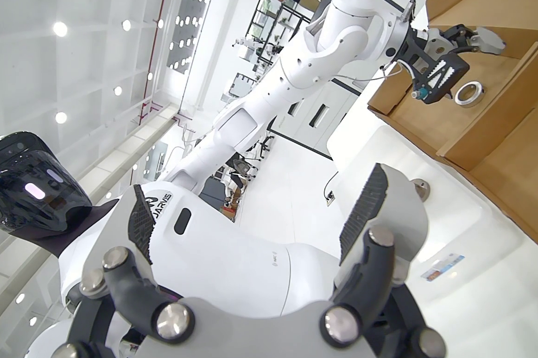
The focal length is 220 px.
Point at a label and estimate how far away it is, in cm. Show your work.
Pixel: (443, 265)
Endpoints: (423, 278), (458, 254)
Span in pixels = sqrt((458 - 423)**2 + (278 - 254)**2) = 42 px
Physical span ~ 6.8 cm
Distance from the camera = focal length * physical span / span in pixels = 220 * 6.8 / 42 = 35.6 cm
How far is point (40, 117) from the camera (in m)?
4.10
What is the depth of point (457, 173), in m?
0.37
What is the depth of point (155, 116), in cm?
681.4
